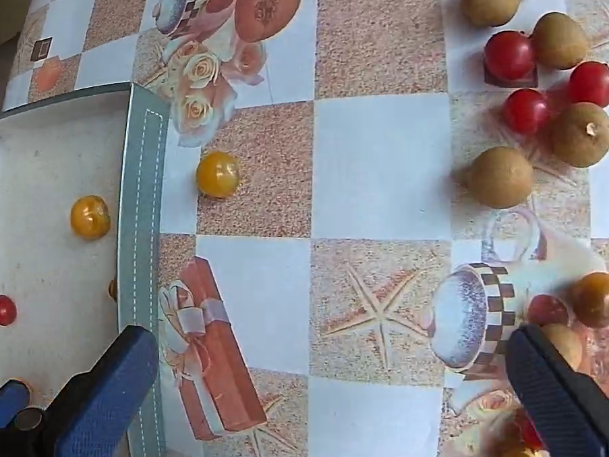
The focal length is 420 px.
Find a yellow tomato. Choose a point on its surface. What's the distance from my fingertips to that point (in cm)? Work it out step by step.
Where the fingertips would meet: at (334, 326), depth ≈ 12.9 cm
Yellow tomato: at (218, 173), depth ≈ 19.0 cm
Ahead = object depth - fingertip depth = 19.0 - 12.9 = 6.1 cm
Right of the fingertips ≈ -5.4 cm
Down from the fingertips ≈ -5.5 cm
Distance = √(ahead² + right² + down²) = √(6.1² + (-5.4)² + (-5.5)²) = 9.8 cm
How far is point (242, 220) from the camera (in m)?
0.204
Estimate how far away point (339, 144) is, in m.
0.191
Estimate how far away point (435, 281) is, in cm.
17.4
